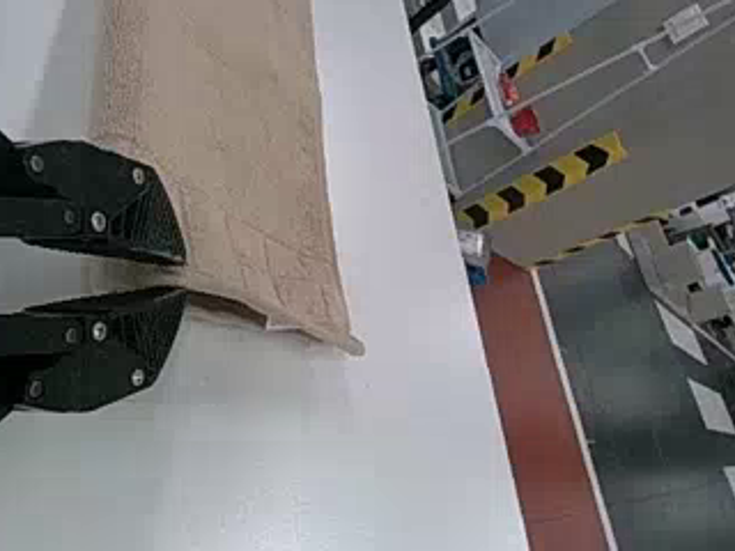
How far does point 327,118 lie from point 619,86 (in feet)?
6.882

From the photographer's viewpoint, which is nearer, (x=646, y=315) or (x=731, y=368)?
(x=646, y=315)

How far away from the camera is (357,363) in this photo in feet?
1.070

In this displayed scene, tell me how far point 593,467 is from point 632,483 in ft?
2.036

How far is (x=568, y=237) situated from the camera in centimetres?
270.1

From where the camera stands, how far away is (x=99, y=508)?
18.5 centimetres

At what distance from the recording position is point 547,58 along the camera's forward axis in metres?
2.370

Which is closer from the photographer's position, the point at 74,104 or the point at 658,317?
the point at 74,104

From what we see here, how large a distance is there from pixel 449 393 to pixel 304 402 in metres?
0.151

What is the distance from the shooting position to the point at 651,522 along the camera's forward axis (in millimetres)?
3093

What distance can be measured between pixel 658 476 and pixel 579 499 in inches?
59.97

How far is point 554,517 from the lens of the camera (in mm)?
2171

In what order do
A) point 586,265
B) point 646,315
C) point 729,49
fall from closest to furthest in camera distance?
1. point 729,49
2. point 586,265
3. point 646,315

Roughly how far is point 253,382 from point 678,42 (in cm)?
234.4

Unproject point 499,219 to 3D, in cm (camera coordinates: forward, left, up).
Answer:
(241.9, -63.3, 27.2)

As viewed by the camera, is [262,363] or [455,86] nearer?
[262,363]

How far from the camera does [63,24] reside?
26.3 centimetres

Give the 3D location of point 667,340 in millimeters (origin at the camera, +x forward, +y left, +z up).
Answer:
(5788, -3437, -752)

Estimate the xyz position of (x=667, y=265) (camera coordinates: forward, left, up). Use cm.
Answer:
(611.9, -363.5, 12.7)

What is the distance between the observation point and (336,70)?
1.528 ft

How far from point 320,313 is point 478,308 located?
215.4 centimetres

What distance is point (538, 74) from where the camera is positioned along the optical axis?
7.809 feet

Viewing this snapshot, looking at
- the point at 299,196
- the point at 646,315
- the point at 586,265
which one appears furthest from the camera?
the point at 646,315
